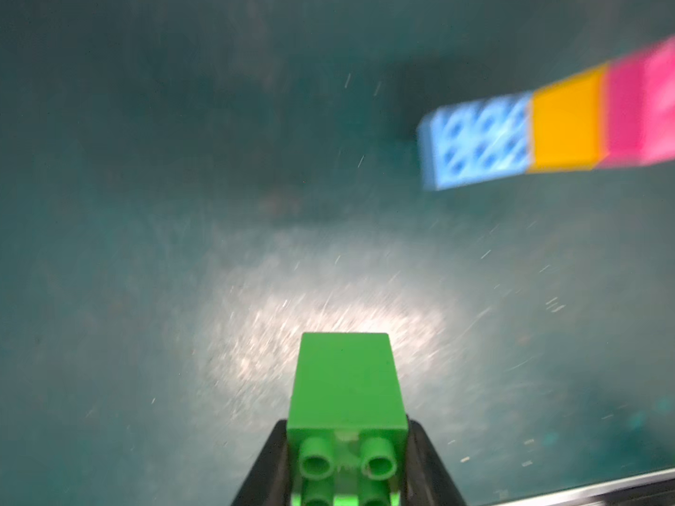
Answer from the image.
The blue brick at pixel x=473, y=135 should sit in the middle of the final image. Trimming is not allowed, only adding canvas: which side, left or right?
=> right
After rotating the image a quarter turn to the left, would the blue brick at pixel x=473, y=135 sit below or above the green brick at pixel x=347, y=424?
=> above
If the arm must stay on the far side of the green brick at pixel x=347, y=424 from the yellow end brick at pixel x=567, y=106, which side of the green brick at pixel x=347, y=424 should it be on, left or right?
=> left
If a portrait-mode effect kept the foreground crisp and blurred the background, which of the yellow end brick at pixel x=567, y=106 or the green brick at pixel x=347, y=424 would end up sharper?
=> the green brick
